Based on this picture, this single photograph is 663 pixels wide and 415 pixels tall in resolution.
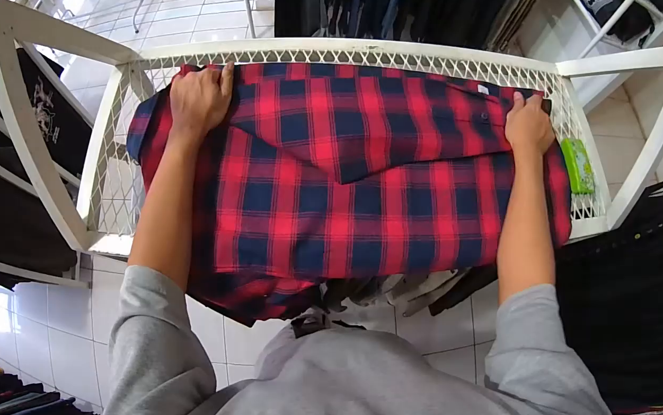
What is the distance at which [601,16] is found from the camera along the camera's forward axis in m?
0.864

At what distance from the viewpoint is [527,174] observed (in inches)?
16.93

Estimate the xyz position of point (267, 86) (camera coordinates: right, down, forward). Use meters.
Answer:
(-0.101, -0.184, 0.471)

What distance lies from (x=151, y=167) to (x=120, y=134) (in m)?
0.127

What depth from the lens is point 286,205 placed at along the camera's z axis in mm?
441

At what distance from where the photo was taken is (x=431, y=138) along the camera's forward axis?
45.3cm

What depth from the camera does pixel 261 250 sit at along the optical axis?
45.1 cm

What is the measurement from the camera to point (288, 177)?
0.454 meters

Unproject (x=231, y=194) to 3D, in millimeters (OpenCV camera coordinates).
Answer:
(-139, -15, 439)

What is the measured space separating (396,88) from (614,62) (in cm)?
46.4

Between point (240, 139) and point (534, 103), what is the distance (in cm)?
48.6

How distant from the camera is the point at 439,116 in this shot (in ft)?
1.571

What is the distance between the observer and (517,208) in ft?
1.389

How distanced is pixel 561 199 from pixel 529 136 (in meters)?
0.135

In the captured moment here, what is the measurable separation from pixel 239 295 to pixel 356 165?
0.250 m

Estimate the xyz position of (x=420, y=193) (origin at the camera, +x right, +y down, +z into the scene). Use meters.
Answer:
(0.130, -0.019, 0.466)

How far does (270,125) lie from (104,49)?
381 mm

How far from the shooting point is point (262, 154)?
1.514 ft
